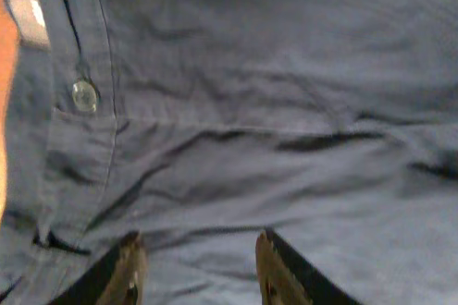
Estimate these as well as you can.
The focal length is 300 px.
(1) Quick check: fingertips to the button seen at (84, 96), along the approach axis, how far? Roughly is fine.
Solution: 11 cm
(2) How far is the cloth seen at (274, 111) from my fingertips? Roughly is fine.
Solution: 13 cm
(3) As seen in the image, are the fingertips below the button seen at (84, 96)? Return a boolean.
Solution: True
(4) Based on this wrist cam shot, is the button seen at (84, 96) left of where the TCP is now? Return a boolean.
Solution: True
